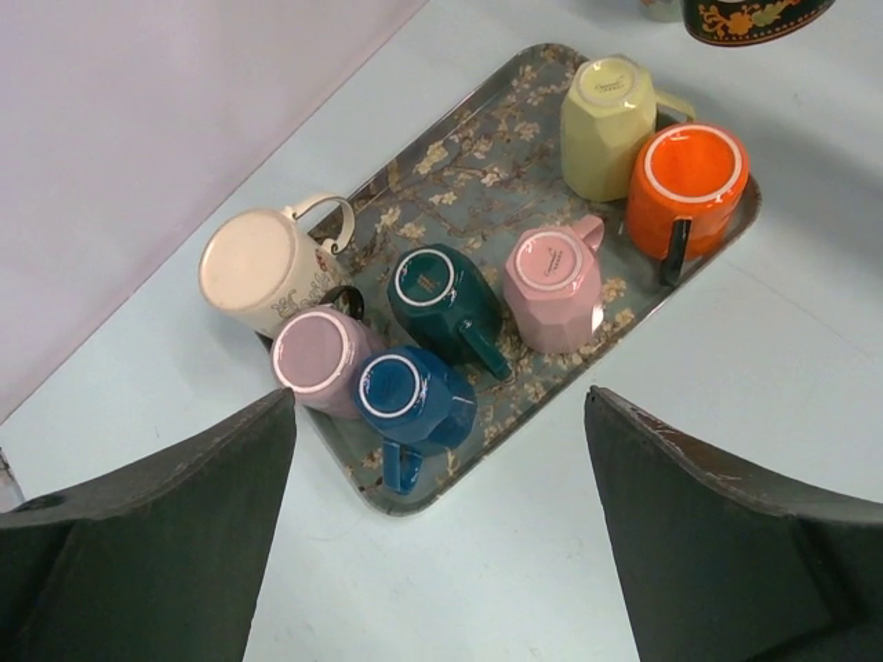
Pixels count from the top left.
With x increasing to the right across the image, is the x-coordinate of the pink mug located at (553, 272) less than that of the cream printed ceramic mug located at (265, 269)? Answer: No
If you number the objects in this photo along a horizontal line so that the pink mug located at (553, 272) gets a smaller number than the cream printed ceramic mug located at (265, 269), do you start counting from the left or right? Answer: Right
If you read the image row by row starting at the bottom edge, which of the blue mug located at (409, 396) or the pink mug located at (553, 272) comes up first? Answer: The blue mug
